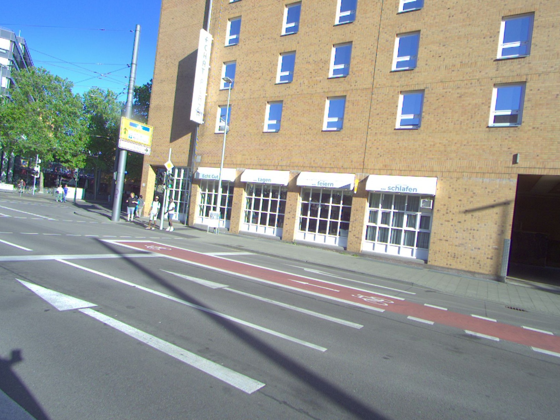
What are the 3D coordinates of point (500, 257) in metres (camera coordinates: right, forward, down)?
(9.05, 14.11, 1.87)

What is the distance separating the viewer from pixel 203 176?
22.5 meters

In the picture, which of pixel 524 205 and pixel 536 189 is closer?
pixel 536 189

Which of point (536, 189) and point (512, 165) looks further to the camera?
point (536, 189)

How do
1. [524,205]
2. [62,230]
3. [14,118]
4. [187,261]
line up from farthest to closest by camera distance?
[14,118]
[524,205]
[62,230]
[187,261]

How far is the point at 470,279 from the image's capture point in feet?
44.7

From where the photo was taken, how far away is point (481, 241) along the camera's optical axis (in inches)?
571

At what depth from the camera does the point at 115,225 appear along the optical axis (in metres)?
19.8

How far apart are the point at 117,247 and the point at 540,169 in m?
15.9

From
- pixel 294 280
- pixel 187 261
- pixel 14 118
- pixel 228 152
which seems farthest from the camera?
pixel 14 118

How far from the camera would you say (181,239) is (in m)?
16.3

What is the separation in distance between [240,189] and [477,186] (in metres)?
12.7

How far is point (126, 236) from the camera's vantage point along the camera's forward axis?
47.9 feet

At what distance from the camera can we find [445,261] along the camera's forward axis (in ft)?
49.7

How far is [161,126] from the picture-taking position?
2572 centimetres

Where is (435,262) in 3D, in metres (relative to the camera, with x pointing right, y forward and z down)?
(6.93, 15.35, 2.25)

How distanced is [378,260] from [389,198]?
9.84 ft

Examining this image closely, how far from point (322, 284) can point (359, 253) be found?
8405 millimetres

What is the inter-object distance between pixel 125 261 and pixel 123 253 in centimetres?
142

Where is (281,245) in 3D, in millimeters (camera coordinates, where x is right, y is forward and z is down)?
(103, 17968, 1761)

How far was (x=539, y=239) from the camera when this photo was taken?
80.1 feet

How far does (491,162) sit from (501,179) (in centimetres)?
80
